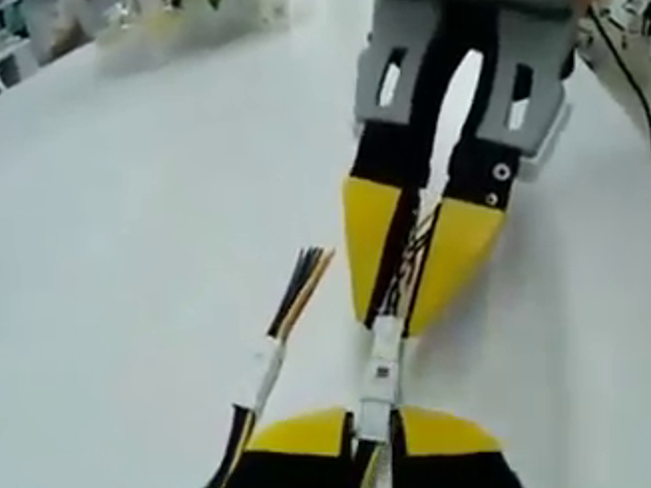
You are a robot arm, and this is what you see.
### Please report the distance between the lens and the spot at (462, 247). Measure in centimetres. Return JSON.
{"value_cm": 12.7}

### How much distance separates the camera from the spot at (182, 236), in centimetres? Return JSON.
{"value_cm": 24.8}

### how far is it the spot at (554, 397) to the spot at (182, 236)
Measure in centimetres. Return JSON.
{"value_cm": 21.6}

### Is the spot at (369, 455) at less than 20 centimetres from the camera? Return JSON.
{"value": true}

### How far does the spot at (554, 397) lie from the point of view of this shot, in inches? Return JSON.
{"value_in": 5.5}

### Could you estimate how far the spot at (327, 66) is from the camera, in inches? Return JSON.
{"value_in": 17.7}

